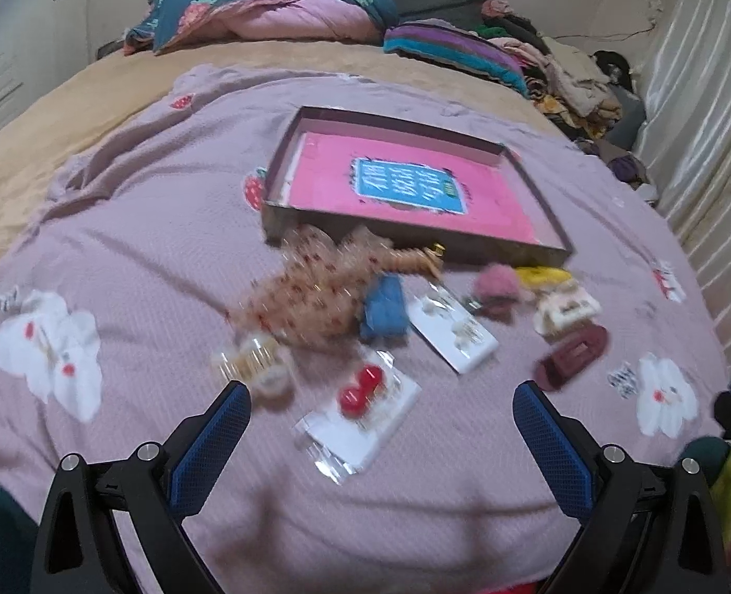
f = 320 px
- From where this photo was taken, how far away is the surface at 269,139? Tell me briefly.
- The distance from the camera to the surface at 269,139 is 34.4 cm.
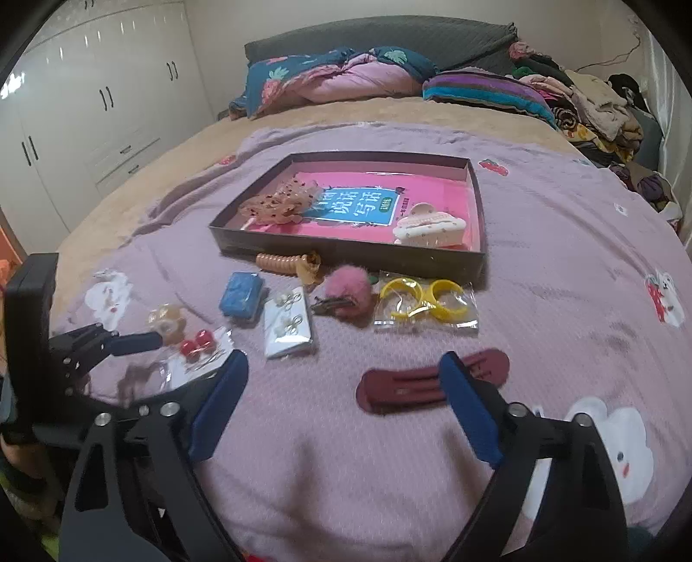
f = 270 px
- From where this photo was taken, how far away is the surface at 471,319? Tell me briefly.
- The distance from the camera to the surface at 471,319 is 19.4 cm.
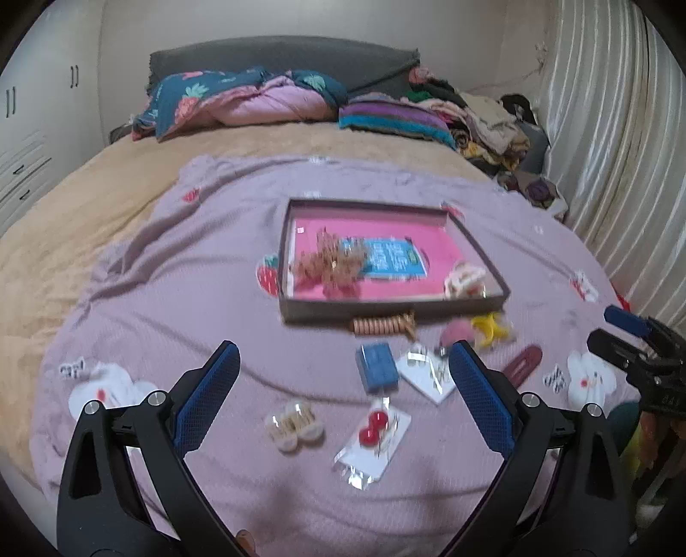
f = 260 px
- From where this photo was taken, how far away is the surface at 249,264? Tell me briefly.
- The distance from the camera to the surface at 249,264 is 33.7 cm.
